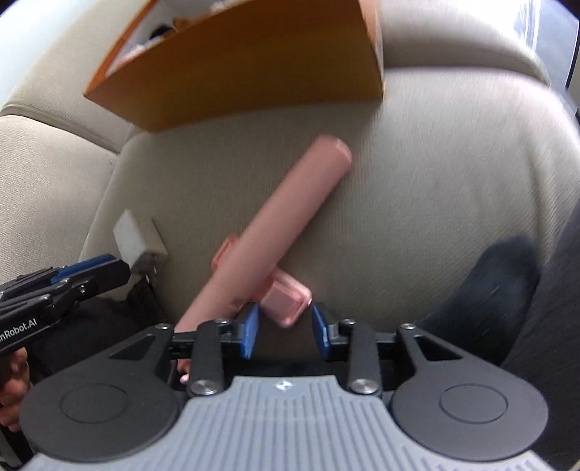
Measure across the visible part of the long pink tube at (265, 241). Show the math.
Physical size ≈ 2.8 cm
Endpoints: (247, 227), (284, 255)
Size in the image = sqrt((284 - 247)^2 + (255 - 227)^2) = 46 px
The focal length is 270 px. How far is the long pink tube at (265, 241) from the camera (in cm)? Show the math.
Distance = focal length * physical size / size in the image = 270 * 2.8 / 46 = 16.4 cm
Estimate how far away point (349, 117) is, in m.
0.19
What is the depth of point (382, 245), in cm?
15.6
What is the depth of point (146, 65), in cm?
17.7
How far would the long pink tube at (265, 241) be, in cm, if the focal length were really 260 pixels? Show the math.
Distance = focal length * physical size / size in the image = 260 * 2.8 / 46 = 15.8 cm
